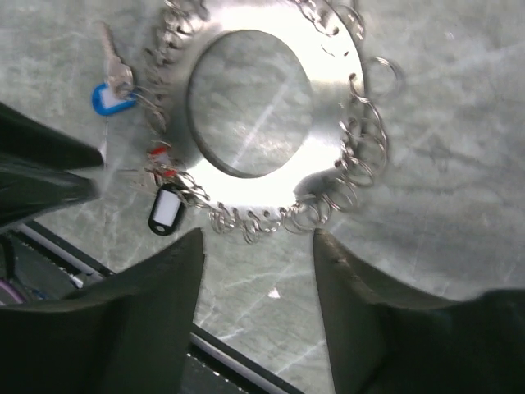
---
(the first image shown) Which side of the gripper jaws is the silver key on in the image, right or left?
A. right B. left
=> B. left
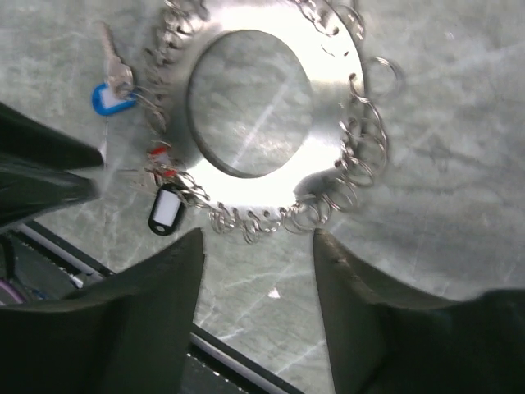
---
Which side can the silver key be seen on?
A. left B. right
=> A. left
